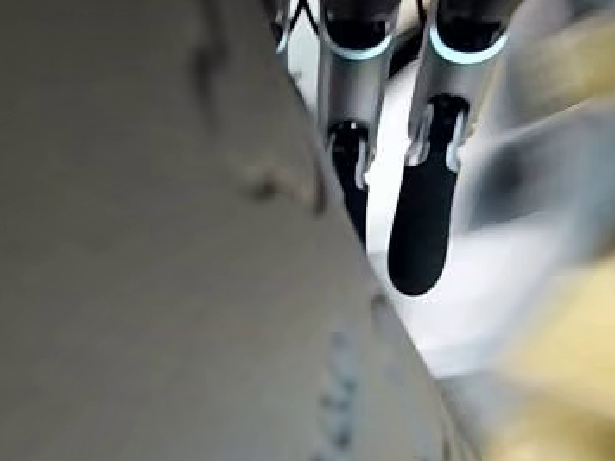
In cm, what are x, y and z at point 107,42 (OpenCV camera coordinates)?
(-2.3, -2.1, 6.2)

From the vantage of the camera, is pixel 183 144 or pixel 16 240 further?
pixel 183 144

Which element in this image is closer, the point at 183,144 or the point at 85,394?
the point at 85,394

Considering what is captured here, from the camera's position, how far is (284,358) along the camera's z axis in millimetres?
69

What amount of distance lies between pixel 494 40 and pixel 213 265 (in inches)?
3.45

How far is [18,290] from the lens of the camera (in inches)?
1.72

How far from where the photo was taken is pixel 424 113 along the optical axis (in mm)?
145

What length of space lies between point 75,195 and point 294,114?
35mm

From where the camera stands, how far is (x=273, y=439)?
0.064 m

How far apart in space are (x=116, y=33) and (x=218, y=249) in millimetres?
27

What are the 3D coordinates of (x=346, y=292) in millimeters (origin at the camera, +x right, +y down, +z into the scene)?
(6, 9, 82)

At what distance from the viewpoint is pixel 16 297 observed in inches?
1.71

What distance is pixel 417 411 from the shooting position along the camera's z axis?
99mm

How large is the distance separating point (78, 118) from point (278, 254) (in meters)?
0.029

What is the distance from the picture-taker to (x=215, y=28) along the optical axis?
71 millimetres

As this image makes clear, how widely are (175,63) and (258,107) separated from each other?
0.48 inches

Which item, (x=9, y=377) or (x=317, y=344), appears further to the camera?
(x=317, y=344)

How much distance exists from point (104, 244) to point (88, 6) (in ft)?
0.085

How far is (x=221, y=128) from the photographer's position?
7.3 centimetres

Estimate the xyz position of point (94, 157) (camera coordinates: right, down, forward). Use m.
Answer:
(-0.023, -0.008, 0.058)

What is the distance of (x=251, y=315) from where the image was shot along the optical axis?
0.065 metres
